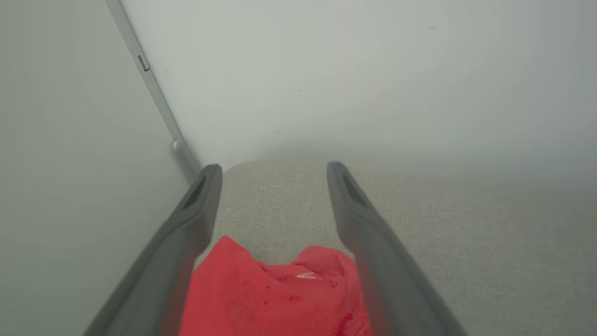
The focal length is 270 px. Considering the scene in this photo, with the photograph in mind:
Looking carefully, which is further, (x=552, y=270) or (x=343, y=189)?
(x=552, y=270)

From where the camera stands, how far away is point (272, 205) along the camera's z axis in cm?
37.5

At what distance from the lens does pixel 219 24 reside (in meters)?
0.48

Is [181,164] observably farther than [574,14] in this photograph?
Yes

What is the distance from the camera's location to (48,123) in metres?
0.40

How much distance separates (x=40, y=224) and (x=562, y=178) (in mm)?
929

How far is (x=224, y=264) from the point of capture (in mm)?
247

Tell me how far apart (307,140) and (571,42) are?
1.509 feet

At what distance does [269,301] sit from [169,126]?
57.9 cm

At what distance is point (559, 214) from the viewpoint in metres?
0.33

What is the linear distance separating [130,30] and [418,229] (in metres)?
0.64

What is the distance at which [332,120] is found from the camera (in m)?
0.56

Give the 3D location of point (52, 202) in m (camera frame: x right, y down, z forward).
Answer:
(-0.416, 0.059, 0.419)

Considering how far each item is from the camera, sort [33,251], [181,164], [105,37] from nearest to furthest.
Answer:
1. [33,251]
2. [105,37]
3. [181,164]

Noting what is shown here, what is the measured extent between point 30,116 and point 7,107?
0.03 metres

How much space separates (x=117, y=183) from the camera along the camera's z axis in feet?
1.77

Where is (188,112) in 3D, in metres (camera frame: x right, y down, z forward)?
(-0.285, -0.143, 0.667)

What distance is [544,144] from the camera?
18.33 inches

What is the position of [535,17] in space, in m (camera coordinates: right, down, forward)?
(0.324, -0.205, 0.348)

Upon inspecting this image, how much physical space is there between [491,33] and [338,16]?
22.5 cm

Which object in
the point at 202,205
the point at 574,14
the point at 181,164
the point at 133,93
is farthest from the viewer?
the point at 181,164

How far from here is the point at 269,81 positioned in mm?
537

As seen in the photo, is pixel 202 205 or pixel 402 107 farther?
pixel 402 107
